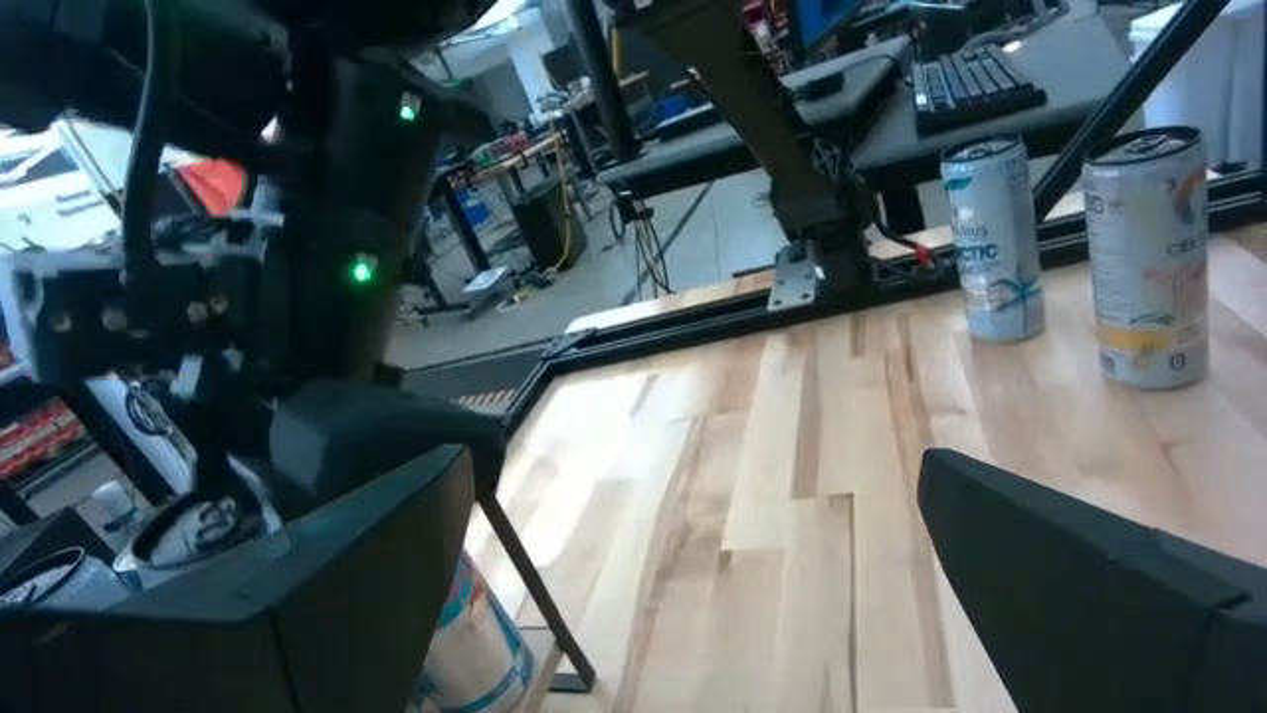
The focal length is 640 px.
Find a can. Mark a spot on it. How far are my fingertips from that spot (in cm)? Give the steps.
Where the fingertips would meet: at (698, 474), depth ~ 11.0 cm
Can: at (1141, 169), depth ~ 35.9 cm
Forward = object depth - fingertip depth = 35.9 - 11.0 = 24.9 cm
Right of the fingertips ~ 27.4 cm
Down from the fingertips ~ -12.8 cm
Distance = sqrt(forward**2 + right**2 + down**2) = sqrt(24.9**2 + 27.4**2 + (-12.8)**2) = 39.2 cm
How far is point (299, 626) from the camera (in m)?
0.062
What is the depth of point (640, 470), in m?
0.555
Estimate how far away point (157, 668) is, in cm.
4.6
